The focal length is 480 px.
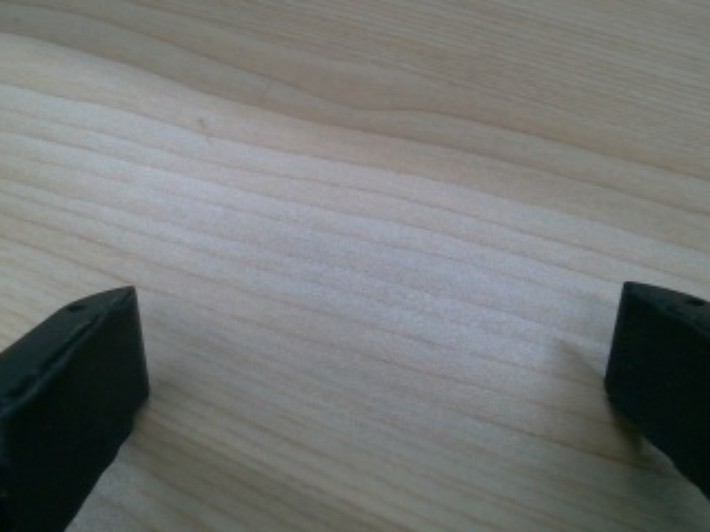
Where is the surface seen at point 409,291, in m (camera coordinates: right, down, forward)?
(0.012, 0.006, 0.109)

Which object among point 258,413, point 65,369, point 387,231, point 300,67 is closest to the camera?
point 65,369

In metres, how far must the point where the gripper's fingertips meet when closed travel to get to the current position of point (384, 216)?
0.02

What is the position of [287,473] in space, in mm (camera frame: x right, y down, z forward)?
(-13, 39, 91)

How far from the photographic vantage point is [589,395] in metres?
0.10

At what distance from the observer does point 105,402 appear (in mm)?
68

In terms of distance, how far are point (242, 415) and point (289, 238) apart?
0.04 meters

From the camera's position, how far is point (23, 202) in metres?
0.11

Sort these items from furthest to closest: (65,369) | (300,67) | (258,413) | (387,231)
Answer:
1. (300,67)
2. (387,231)
3. (258,413)
4. (65,369)

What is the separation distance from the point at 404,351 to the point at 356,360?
1.1cm

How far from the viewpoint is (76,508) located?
0.207ft

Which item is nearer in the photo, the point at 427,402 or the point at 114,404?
the point at 114,404

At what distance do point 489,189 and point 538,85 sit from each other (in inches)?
1.63

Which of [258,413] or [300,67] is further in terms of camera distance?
[300,67]

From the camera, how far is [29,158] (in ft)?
0.40

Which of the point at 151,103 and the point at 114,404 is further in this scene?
the point at 151,103

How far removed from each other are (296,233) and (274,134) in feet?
0.10

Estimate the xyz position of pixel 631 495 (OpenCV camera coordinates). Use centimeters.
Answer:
(5.2, 4.3, 9.2)

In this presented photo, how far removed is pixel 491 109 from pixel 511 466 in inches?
3.62

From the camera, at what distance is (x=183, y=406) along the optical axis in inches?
3.75

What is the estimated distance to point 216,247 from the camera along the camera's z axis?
0.366 feet

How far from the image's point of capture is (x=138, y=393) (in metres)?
0.08

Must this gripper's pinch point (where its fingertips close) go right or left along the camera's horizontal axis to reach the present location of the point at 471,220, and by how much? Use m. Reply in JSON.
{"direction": "right", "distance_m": 0.024}

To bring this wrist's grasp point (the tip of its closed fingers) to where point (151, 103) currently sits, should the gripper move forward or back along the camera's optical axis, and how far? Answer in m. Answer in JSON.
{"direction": "forward", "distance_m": 0.018}

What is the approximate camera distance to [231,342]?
10.2 cm

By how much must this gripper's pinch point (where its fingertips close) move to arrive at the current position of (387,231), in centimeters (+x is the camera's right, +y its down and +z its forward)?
(0.4, -1.5, 0.3)

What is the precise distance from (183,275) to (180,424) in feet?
0.11
